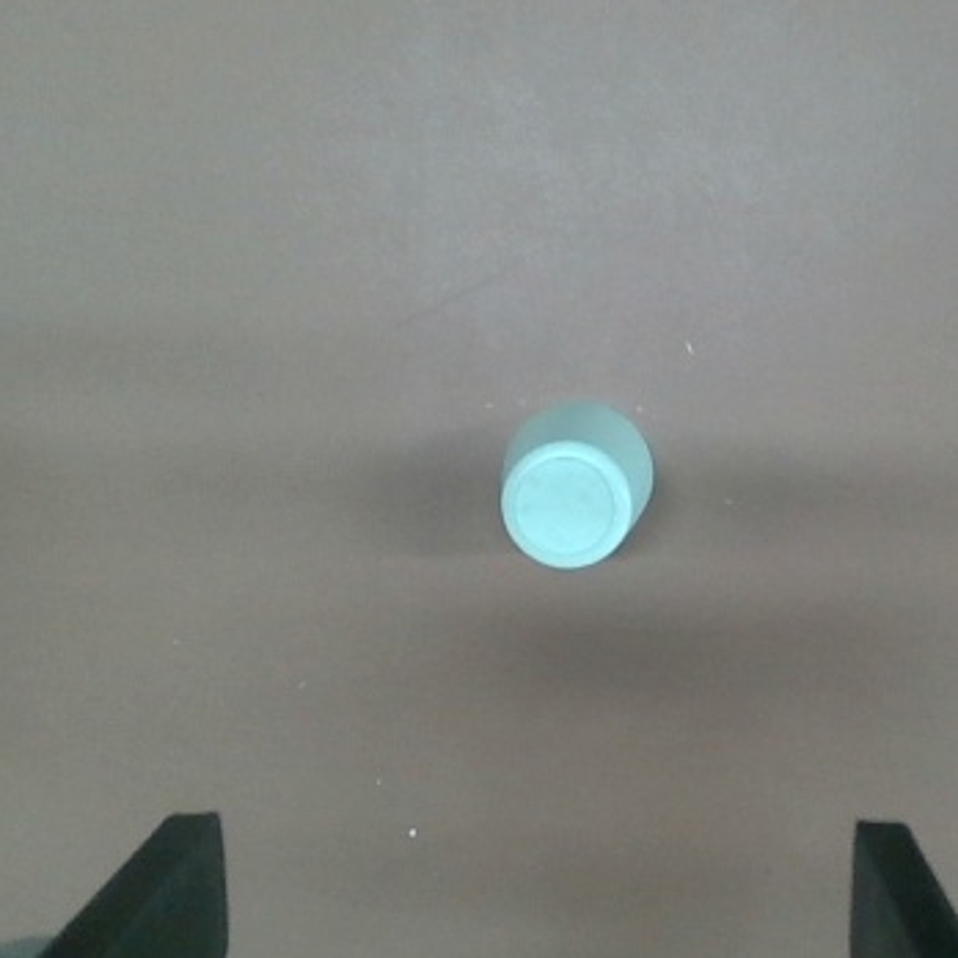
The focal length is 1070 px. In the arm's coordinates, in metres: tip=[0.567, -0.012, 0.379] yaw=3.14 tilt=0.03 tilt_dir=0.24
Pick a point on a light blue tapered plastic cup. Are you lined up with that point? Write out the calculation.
Light blue tapered plastic cup: at (579, 474)
Where the gripper would land: (607, 511)
Offset right in the image ≈ -0.011 m
Offset up in the image ≈ 0.017 m
Image right, in the arm's axes = (cos(yaw), sin(yaw)) = (cos(3.14), sin(3.14)) = (-1.000, 0.002)
Image up, in the arm's axes = (-sin(yaw), cos(yaw)) = (-0.002, -1.000)
Move = offset right * image right + offset up * image up = -0.011 * (-1.000, 0.002) + 0.017 * (-0.002, -1.000) = (0.011, -0.017) m
Target = tip + move = (0.567, -0.012) + (0.011, -0.017) = (0.578, -0.029) m
Distance to move = sqrt(0.011^2 + (-0.017)^2) = 0.02025 m
Lined up (within 0.02 m)? 0.02025 >= 0.02, so no
